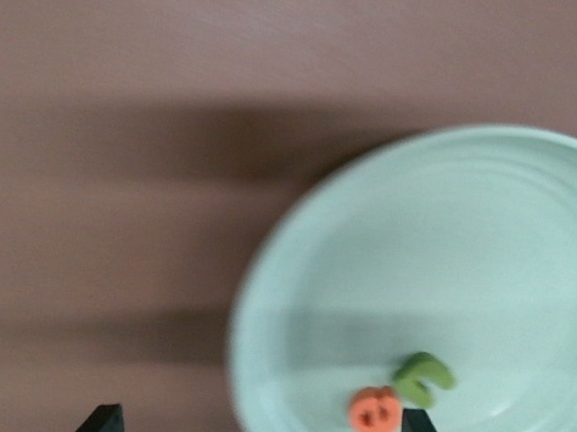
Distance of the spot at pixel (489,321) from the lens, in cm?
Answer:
21.6 centimetres
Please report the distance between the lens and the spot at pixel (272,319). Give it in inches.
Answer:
8.1 inches
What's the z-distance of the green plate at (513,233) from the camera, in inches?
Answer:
8.0 inches
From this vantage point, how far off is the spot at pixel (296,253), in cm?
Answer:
19.8 centimetres
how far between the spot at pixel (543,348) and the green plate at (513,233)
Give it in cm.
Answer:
6.3 centimetres
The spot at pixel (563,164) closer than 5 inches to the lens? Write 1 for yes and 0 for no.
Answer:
0
